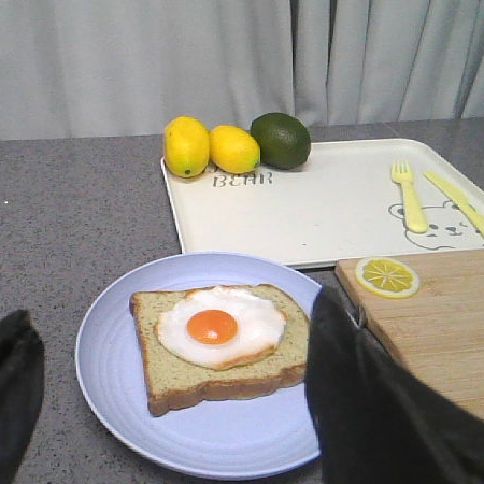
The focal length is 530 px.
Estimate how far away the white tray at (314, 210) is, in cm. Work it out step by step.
True size ≈ 38.0 cm
Opposite edges: (175, 219), (479, 187)
Apparent size = √((479 - 175)² + (219 - 187)²) = 306 px
Depth = focal length × true size / apparent size = 530 × 38.0 / 306 = 65.8 cm
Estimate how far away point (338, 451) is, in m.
0.097
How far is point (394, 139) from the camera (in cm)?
76.5
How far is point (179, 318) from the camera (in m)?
0.429
